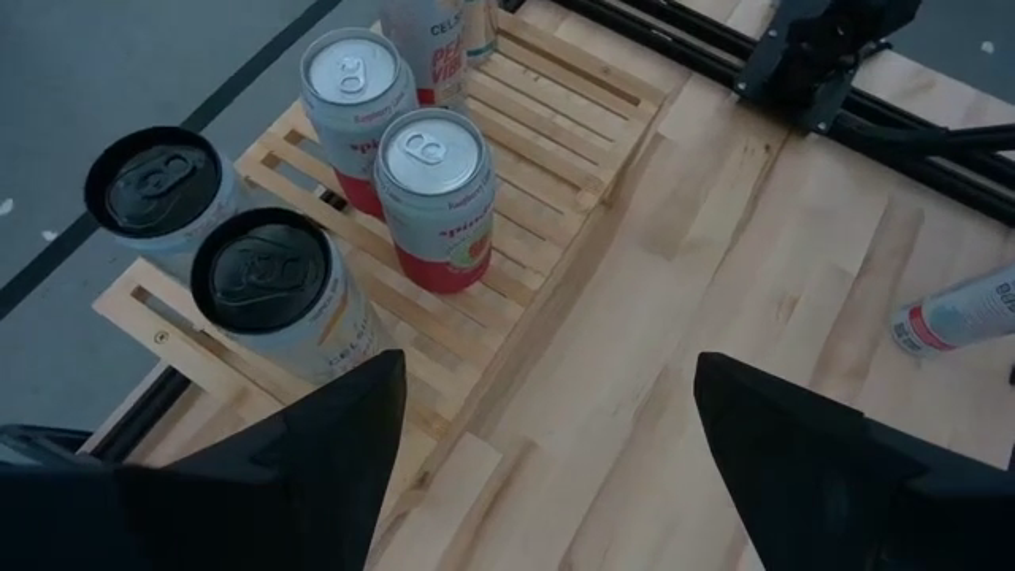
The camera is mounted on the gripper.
Would the can seen at (435, 176) make it through a 4 centimeters-wide passage? Return JSON. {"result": false}
From where this photo was taken, how far away is the can seen at (435, 176), in cm? A rough figure will do. Return JSON. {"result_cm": 26}
